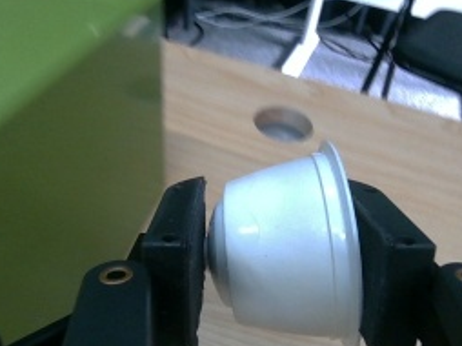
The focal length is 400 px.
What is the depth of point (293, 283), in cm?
7.9
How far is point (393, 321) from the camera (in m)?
0.07
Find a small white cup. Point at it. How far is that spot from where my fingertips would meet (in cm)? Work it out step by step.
Where the fingertips would meet: at (261, 217), depth ~ 11.2 cm
Small white cup: at (282, 241), depth ~ 8.0 cm
Forward = object depth - fingertip depth = 8.0 - 11.2 = -3.2 cm
Right of the fingertips ~ 0.2 cm
Down from the fingertips ~ 0.3 cm
Total distance = sqrt(forward**2 + right**2 + down**2) = sqrt((-3.2)**2 + 0.2**2 + 0.3**2) = 3.2 cm
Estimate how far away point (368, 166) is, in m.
0.31
